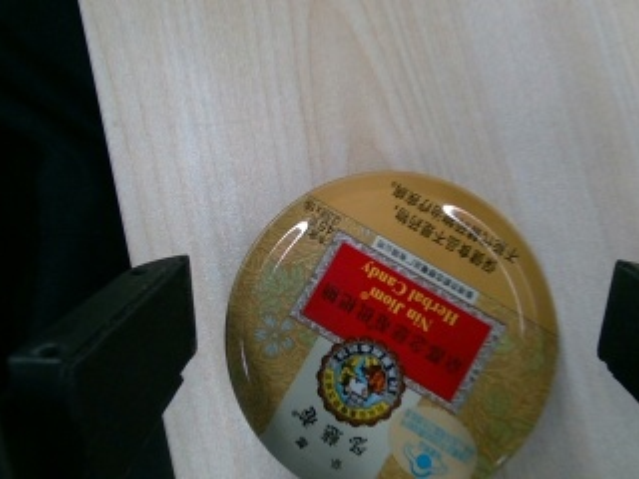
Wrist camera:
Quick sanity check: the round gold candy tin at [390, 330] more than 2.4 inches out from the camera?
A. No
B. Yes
B.
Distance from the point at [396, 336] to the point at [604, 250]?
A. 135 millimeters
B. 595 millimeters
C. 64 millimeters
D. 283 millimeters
C.
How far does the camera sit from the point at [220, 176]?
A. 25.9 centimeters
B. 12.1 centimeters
B.
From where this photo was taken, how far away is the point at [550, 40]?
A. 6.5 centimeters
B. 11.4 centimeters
B.
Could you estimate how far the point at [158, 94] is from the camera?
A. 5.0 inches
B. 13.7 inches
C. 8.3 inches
A.
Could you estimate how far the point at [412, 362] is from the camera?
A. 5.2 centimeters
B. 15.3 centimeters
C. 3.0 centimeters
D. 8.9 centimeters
D.
